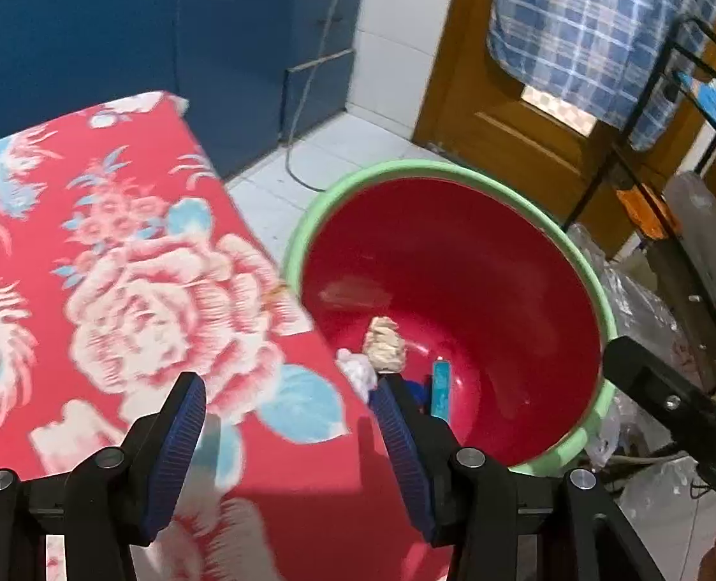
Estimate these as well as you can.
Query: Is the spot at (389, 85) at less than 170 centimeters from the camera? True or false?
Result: True
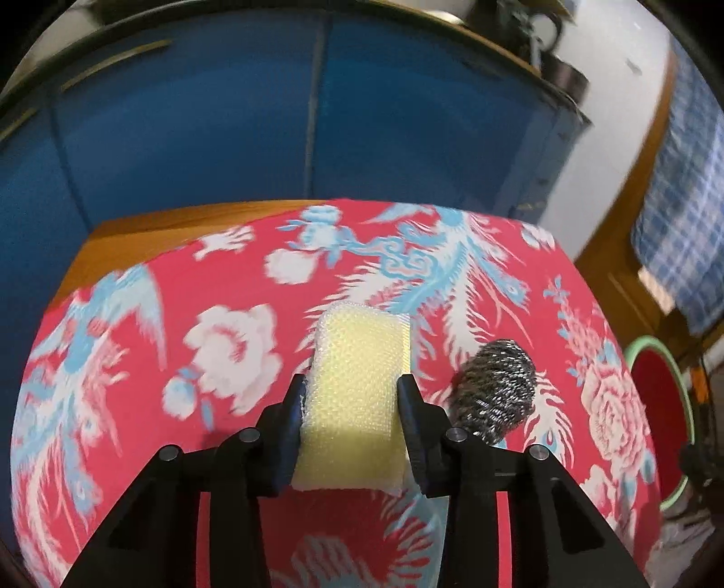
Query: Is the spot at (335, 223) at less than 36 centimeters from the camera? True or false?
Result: True
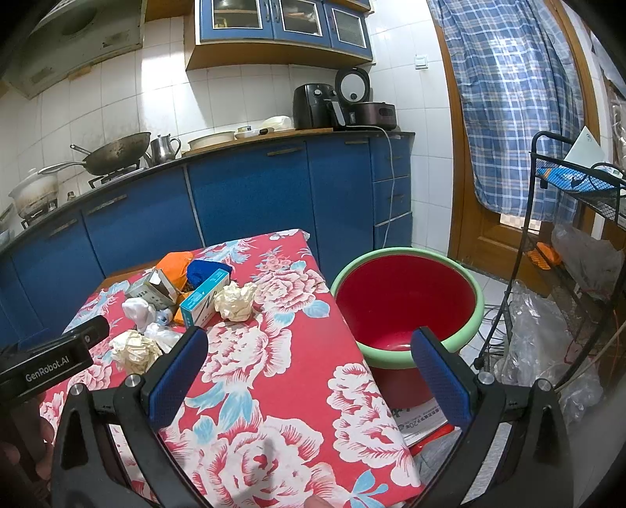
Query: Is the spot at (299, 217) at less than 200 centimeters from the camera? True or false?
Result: True
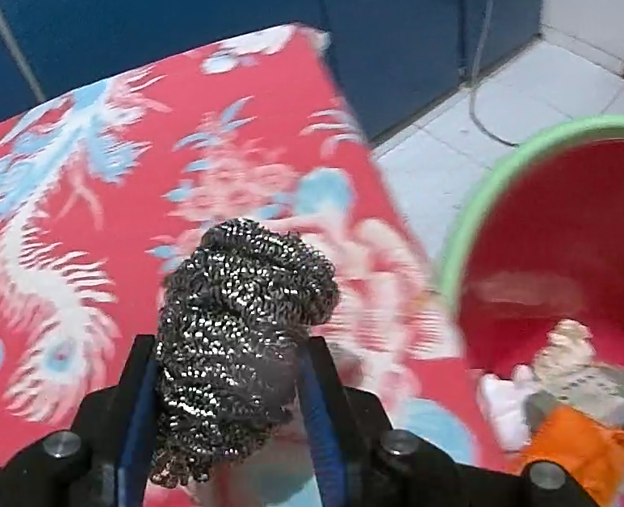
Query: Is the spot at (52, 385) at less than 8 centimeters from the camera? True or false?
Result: False
